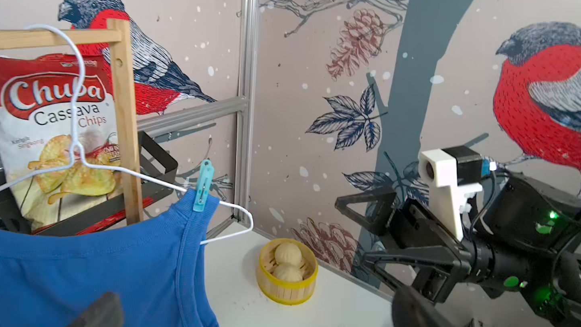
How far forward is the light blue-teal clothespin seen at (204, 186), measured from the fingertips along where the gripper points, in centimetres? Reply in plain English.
Looking down the gripper's axis, the fingertips are behind the light blue-teal clothespin seen at (204, 186) by 19.5 centimetres.

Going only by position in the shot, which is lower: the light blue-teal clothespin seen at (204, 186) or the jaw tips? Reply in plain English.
The jaw tips are lower in the shot.

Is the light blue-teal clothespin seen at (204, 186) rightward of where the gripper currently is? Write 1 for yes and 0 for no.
0

